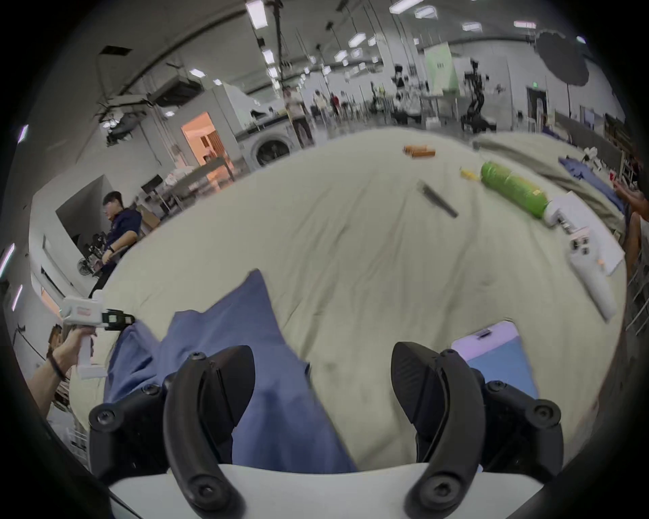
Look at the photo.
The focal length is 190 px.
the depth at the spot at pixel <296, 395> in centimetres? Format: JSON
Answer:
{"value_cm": 14.0}
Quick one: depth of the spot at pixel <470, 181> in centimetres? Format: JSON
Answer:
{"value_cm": 29.6}
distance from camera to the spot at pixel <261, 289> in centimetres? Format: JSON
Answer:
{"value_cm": 25.0}
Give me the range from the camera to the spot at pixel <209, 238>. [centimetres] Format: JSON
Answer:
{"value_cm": 45.5}
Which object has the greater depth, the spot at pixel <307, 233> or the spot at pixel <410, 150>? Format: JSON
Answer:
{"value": "spot at pixel <410, 150>"}
